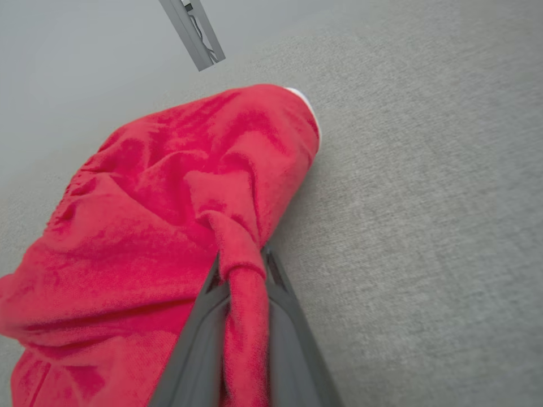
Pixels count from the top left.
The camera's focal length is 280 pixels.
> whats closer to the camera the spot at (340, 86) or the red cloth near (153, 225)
the red cloth near (153, 225)
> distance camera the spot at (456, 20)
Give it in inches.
8 inches
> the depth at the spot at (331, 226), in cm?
13 centimeters
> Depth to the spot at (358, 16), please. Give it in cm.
27 centimeters
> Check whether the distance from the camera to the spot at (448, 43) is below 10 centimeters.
no
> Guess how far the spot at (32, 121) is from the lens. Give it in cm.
61 centimeters
